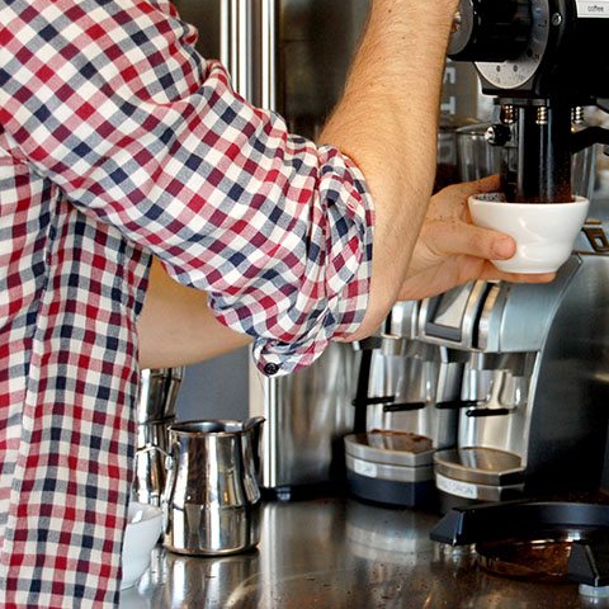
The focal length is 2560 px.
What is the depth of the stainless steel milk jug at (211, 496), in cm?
231.4
